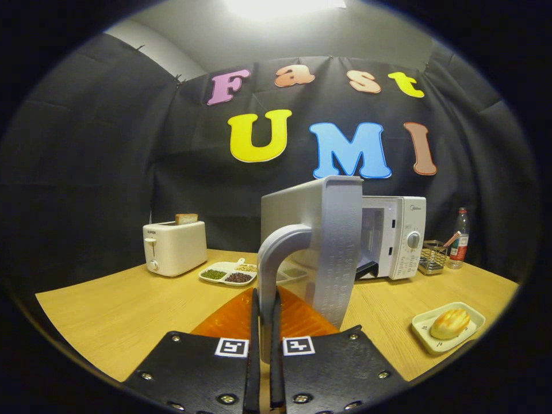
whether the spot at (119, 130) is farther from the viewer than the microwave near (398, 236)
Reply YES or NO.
YES
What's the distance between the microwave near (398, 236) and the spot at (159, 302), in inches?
about 22.6 in
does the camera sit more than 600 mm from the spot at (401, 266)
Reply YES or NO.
NO
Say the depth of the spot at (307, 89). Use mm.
about 785 mm
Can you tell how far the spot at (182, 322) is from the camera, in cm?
about 23.9 cm
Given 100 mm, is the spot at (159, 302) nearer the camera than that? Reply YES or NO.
NO
